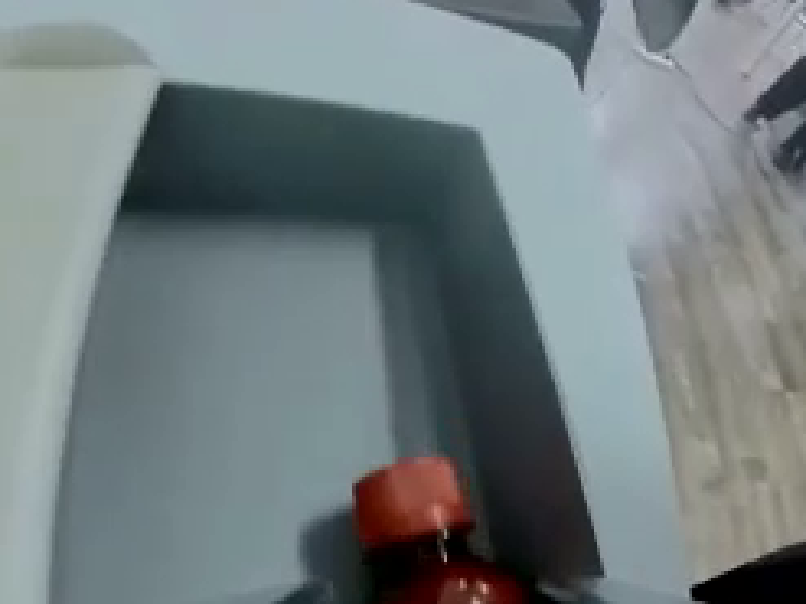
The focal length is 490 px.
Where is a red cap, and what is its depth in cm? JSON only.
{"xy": [406, 501], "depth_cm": 12.6}
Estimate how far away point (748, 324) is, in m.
1.487
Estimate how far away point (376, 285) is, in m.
0.195
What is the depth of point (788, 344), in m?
1.504
